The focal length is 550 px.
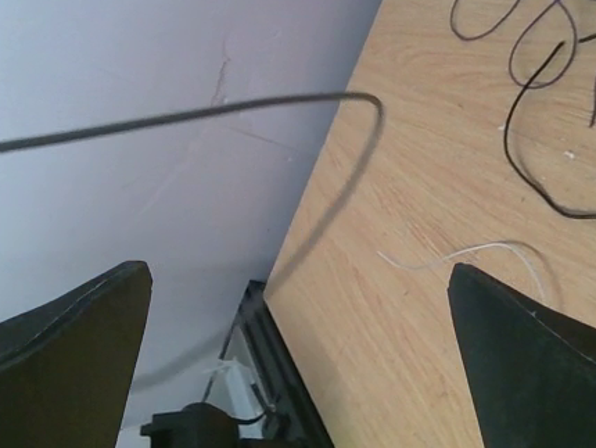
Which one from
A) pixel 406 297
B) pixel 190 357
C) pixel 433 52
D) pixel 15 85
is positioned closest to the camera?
pixel 406 297

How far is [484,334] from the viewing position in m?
0.120

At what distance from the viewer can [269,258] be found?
78.1cm

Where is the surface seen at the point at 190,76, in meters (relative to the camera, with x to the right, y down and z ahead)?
(-0.132, -0.177, 0.642)

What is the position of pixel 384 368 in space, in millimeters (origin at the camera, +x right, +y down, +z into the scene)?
(70, 120, 453)

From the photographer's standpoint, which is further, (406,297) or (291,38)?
(291,38)

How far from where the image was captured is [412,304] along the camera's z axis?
440 millimetres

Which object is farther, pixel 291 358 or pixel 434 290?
pixel 291 358

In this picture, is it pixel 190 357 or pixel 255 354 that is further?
pixel 190 357

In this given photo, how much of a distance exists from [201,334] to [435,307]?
47.0 centimetres

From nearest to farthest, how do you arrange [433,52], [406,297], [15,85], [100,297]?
[100,297], [406,297], [433,52], [15,85]

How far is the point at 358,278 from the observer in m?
0.524

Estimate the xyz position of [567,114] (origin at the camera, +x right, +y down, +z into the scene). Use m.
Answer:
(0.172, -0.071, 0.340)

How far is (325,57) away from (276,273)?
0.285 metres

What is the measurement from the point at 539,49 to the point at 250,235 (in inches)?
18.55

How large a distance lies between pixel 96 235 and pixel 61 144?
12.2 cm

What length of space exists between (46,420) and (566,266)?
0.983ft

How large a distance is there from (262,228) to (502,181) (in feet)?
1.402

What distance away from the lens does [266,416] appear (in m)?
0.595

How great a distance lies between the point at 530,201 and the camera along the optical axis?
0.352 meters

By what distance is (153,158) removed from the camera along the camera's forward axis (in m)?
0.668

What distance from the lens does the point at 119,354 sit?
0.127 meters

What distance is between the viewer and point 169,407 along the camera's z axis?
0.837 m
